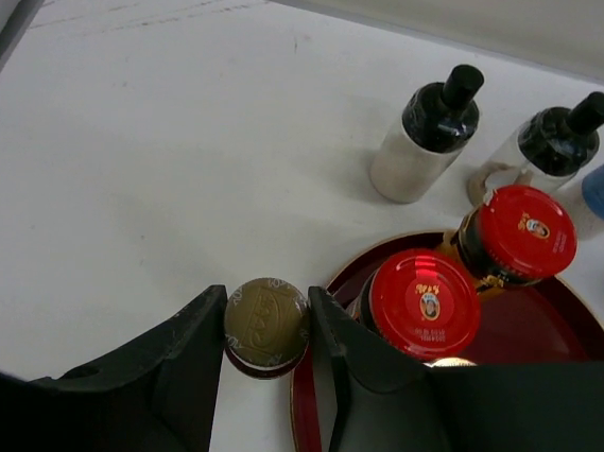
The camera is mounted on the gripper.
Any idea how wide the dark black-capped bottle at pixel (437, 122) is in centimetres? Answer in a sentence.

The physical width of the dark black-capped bottle at pixel (437, 122) comes out to 5.8 centimeters.

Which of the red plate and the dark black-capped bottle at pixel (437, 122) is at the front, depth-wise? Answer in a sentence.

Depth-wise, of the red plate and the dark black-capped bottle at pixel (437, 122), the nearer is the dark black-capped bottle.

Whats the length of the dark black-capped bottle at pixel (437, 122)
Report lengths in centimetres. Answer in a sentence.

The object referred to as the dark black-capped bottle at pixel (437, 122) is roughly 14.1 centimeters long.

